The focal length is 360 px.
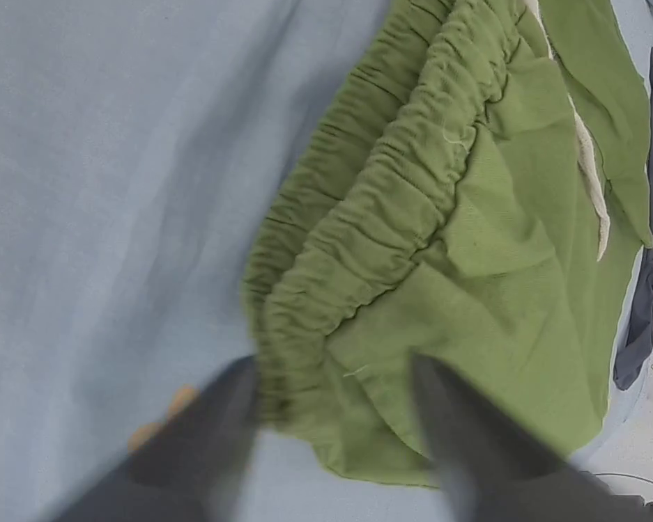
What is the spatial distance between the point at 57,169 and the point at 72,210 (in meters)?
0.01

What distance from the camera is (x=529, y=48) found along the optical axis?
89 mm

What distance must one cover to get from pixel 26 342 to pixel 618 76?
307 mm

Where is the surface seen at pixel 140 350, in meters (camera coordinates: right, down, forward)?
(-0.049, 0.025, 0.092)

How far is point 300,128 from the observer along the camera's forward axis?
106 mm

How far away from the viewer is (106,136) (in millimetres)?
75

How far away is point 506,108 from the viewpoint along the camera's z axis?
0.09 meters

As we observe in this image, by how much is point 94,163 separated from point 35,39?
3.3cm

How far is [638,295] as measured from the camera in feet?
1.47

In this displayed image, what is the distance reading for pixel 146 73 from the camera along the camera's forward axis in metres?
0.08

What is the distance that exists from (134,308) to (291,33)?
91mm

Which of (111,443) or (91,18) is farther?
(111,443)

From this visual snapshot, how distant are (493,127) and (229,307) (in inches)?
3.55

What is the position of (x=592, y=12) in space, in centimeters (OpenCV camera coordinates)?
(15.3, -13.2, 14.1)

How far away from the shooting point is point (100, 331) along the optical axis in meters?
0.08

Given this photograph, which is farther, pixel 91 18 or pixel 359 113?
pixel 359 113

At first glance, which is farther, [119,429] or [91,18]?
[119,429]

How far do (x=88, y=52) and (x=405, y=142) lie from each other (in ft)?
0.26

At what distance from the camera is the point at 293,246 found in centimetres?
9.5

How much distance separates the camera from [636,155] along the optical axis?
215 millimetres

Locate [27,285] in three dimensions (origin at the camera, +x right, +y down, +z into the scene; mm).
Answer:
(-69, 9, 72)
